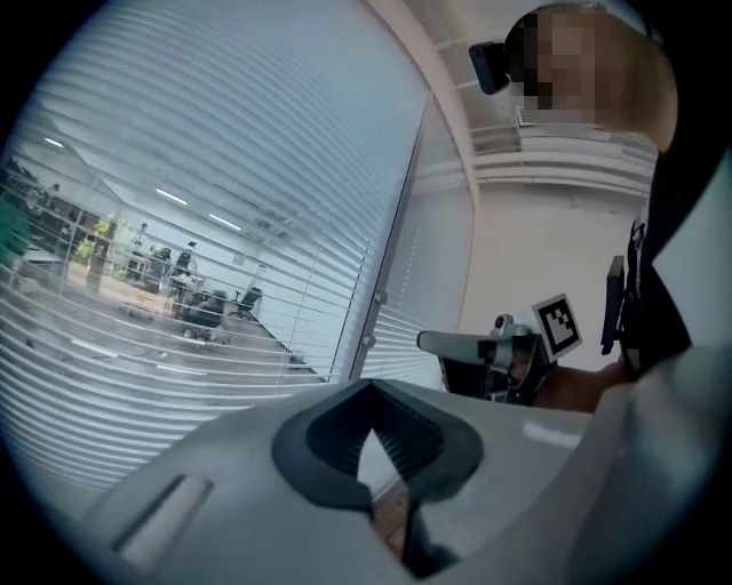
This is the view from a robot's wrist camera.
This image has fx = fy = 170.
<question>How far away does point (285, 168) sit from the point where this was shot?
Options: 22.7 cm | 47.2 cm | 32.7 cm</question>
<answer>22.7 cm</answer>
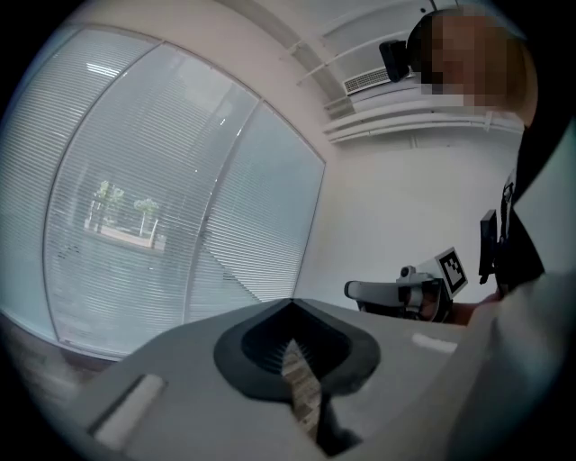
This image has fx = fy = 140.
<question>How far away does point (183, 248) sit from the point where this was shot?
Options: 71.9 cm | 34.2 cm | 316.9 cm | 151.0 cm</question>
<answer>71.9 cm</answer>
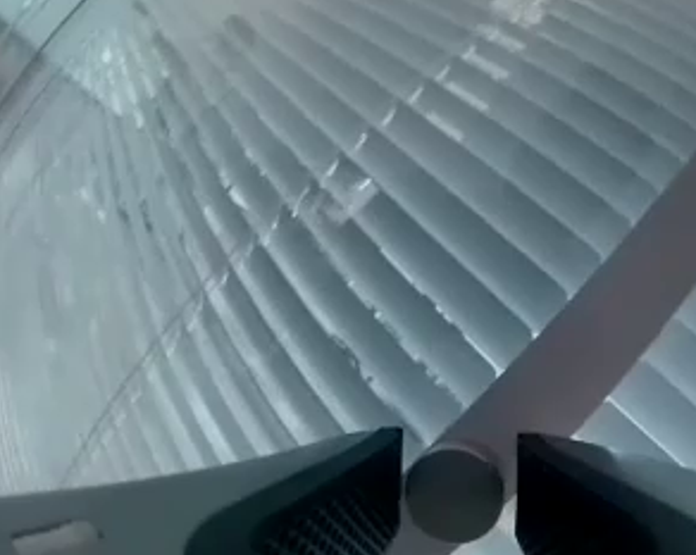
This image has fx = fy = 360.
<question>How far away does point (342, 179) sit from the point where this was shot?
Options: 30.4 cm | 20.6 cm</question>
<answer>20.6 cm</answer>
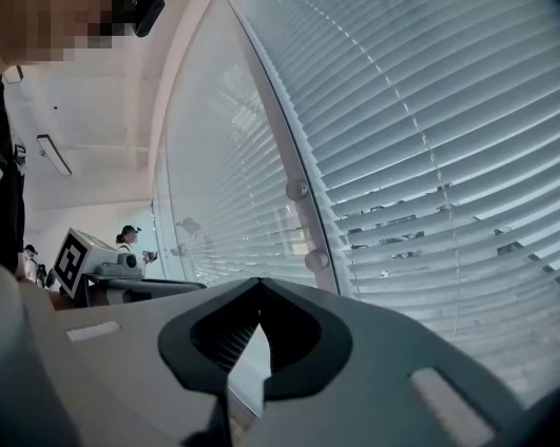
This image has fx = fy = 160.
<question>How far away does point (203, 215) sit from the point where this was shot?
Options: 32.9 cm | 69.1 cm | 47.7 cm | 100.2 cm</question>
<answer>69.1 cm</answer>
